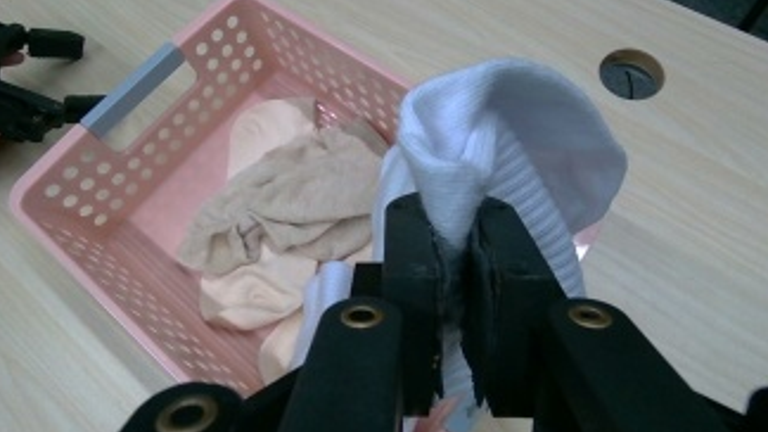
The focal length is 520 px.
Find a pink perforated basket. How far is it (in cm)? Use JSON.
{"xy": [110, 198], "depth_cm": 36.5}
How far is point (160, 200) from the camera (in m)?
0.392
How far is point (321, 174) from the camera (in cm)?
35.9
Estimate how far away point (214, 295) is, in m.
0.352
